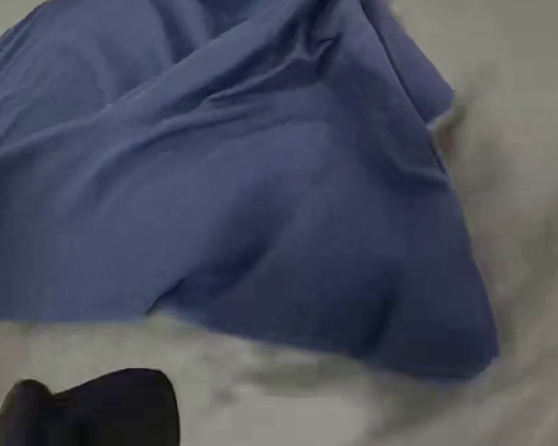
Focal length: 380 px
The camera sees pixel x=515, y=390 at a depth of 12 cm.
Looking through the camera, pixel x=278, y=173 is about 18 cm away.
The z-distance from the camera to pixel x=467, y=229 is 14 cm.
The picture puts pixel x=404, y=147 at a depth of 16 cm.
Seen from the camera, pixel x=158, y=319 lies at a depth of 18 cm.
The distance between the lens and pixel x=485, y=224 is 14 cm.
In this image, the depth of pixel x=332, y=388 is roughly 14 cm.
